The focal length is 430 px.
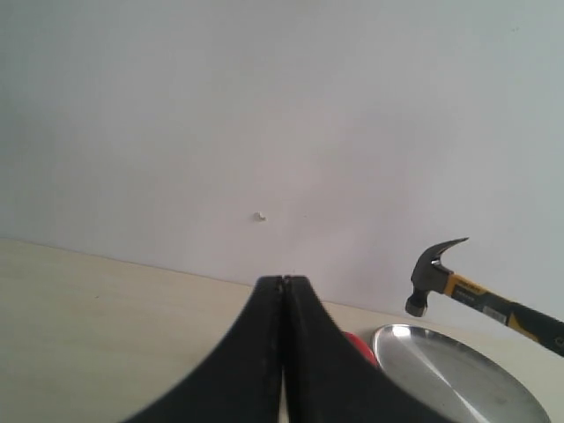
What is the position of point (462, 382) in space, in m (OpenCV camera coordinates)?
(0.271, 0.285, 0.653)

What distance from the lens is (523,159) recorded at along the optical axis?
72.4 centimetres

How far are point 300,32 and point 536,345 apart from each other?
0.766 meters

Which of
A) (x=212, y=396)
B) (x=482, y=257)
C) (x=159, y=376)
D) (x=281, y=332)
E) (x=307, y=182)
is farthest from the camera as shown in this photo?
(x=482, y=257)

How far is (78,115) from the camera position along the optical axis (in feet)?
1.968

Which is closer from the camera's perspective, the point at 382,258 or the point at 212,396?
the point at 212,396

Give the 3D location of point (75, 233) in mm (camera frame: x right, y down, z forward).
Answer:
(-309, 63, 659)

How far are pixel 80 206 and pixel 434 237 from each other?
573 mm

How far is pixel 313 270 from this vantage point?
2.446 feet

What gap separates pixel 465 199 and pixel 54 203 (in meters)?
0.649

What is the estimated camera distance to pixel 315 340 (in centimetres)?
8.3

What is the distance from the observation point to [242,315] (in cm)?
9.3

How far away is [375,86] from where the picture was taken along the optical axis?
25.38 inches

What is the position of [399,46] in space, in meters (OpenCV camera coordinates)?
(0.171, -0.210, 0.627)

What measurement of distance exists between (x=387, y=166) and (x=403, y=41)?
188 mm

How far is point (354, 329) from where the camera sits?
0.710m

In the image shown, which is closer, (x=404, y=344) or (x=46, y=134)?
(x=46, y=134)

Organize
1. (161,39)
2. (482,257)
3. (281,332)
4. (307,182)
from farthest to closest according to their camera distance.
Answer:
(482,257)
(307,182)
(161,39)
(281,332)

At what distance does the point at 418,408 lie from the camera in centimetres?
6.2

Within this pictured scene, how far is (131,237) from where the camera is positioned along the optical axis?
2.214 feet

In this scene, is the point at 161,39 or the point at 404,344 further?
the point at 404,344

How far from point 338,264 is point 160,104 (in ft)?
1.284

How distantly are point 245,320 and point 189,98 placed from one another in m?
0.559
